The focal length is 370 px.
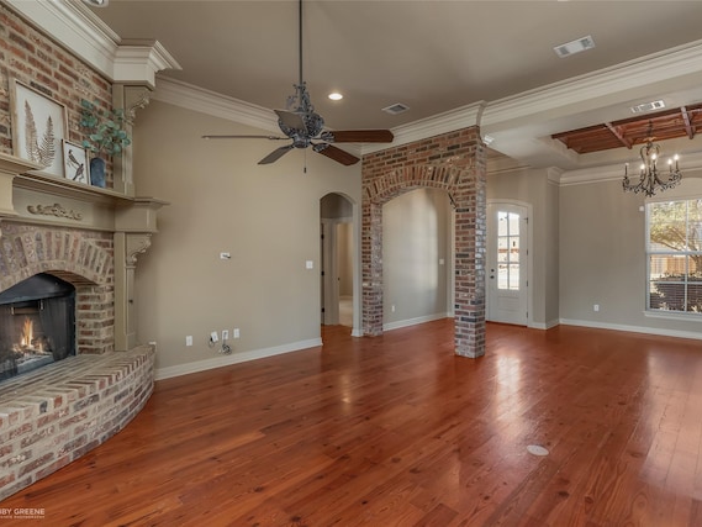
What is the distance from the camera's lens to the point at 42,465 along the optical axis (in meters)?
2.18

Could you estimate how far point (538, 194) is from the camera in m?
6.78

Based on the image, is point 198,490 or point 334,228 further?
point 334,228

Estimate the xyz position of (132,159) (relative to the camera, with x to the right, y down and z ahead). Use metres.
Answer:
(-2.01, -0.96, 3.46)

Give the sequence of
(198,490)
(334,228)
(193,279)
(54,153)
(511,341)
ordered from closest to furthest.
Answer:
(198,490), (54,153), (193,279), (511,341), (334,228)

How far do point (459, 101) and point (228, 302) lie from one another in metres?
3.64

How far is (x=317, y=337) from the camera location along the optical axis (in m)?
5.46

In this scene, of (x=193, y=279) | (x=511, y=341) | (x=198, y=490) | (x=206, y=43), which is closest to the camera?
(x=198, y=490)

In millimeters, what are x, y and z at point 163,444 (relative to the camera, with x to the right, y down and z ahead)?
(-1295, 1253, 2588)

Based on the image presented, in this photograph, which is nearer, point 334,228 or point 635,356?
point 635,356

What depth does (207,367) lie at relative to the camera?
424cm

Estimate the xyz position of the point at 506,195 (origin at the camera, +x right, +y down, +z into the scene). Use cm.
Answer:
(297, -130, 717)

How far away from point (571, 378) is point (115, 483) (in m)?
4.16

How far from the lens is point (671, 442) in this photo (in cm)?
263

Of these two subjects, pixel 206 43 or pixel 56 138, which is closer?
pixel 56 138

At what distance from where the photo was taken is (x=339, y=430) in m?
2.82

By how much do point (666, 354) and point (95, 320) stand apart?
259 inches

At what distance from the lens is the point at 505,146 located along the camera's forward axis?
208 inches

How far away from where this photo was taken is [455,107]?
4666 millimetres

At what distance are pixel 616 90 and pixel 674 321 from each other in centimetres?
438

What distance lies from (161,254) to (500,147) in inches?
182

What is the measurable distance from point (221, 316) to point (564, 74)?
4497mm

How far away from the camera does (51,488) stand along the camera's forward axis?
6.90 feet
